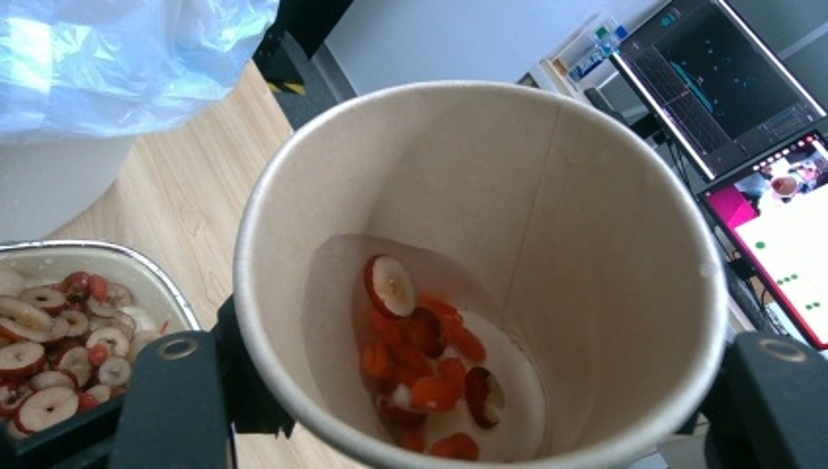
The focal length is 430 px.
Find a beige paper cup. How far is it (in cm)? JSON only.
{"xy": [475, 178], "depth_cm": 12.7}
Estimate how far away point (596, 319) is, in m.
0.10
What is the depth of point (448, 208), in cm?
13.7
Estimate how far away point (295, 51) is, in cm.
176.2
